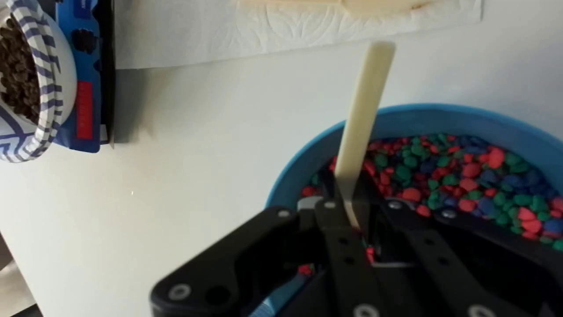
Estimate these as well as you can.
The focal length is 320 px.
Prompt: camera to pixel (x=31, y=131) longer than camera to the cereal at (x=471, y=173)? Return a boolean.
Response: True

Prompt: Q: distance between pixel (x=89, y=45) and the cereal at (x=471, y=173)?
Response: About 29.1 cm

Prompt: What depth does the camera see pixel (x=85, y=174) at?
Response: About 36.1 cm

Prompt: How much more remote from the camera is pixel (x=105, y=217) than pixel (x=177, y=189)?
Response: About 5.4 cm

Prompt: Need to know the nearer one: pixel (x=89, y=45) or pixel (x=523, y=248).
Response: Pixel (x=523, y=248)

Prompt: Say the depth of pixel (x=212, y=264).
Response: About 9.3 cm

